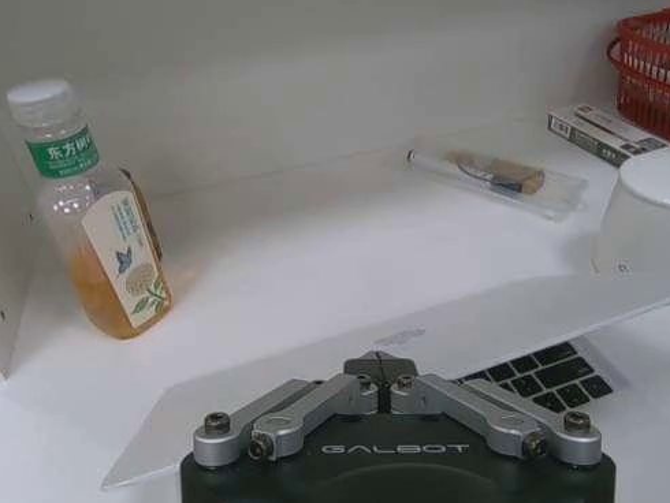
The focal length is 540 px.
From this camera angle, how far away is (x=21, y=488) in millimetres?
351

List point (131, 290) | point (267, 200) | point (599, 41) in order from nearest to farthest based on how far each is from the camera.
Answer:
point (131, 290)
point (267, 200)
point (599, 41)

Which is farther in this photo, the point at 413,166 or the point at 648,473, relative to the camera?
the point at 413,166

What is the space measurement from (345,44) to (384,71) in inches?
2.36

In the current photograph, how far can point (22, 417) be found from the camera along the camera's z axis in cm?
39.5

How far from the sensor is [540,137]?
67.5cm

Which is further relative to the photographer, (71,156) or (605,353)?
(605,353)

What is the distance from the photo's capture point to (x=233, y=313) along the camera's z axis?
465mm

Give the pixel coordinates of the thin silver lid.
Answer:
(417,346)

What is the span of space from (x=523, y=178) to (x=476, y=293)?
0.594 feet

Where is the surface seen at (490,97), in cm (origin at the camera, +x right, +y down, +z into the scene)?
(20.1, -19.9, 68.9)

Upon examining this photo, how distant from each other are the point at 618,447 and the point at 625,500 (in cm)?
3.7

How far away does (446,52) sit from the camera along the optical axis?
2.084ft

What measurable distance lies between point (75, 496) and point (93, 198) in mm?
195

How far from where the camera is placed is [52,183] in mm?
374

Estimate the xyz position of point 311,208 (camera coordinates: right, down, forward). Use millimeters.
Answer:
(-25, -47, 587)

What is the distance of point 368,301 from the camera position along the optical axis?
46.3cm

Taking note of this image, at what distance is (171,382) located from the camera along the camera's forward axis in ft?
1.34

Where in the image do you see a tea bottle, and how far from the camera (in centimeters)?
(90, 230), 38.5 centimeters
